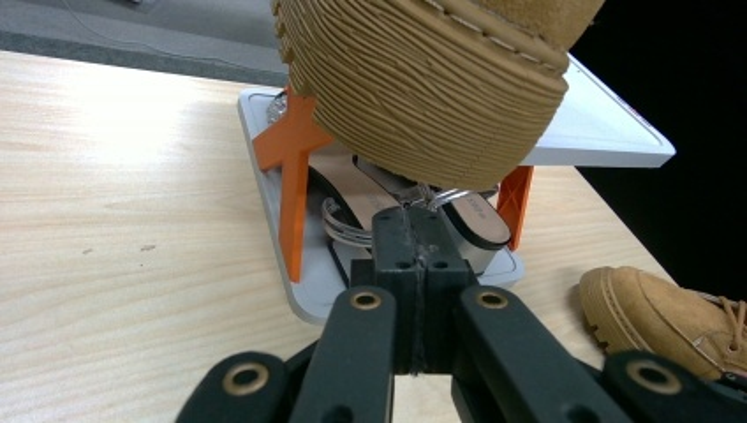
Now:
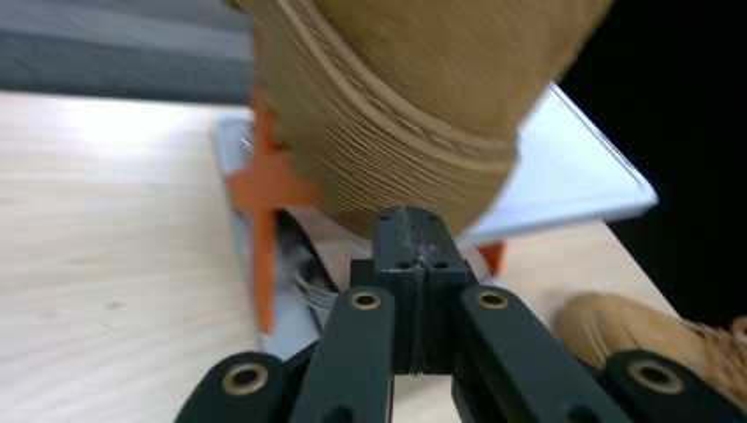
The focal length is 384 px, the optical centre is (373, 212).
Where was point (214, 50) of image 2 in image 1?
[224, 58]
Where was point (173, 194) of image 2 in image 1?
[202, 154]
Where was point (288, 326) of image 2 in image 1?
[316, 277]
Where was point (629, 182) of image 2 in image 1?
[647, 136]
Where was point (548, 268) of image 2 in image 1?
[563, 248]
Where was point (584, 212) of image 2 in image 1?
[612, 149]
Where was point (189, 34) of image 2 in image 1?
[200, 42]
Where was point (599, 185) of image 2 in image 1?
[623, 134]
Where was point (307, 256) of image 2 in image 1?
[337, 208]
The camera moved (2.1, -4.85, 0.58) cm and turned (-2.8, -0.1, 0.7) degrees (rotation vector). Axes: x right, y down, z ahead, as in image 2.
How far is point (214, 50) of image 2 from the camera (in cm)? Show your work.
Match in image 1: (224, 58)
Lens distortion: small
Corrected for the turn = (224, 58) rotated by (2.8, 0.1, -0.7) degrees = (220, 38)
Disparity in y = 38 - 50 = -12 px
Pixels from centre = 38 - 212 = -174 px
Depth = (focal length * move down - pixels from centre * move ahead) / disparity = (384 * (-4.85) - (-174) * 0.58) / (-12) = (-1862.4 - (-100.92)) / (-12) = -1761.48 / (-12) = 146.8 cm
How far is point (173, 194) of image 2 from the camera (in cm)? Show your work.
Match in image 1: (202, 154)
Lens distortion: small
Corrected for the turn = (202, 154) rotated by (2.8, 0.1, -0.7) degrees = (201, 137)
Disparity in y = 137 - 194 = -57 px
Pixels from centre = 137 - 212 = -75 px
Depth = (focal length * move down - pixels from centre * move ahead) / disparity = (384 * (-4.85) - (-75) * 0.58) / (-57) = (-1862.4 - (-43.5)) / (-57) = -1818.9 / (-57) = 31.9 cm
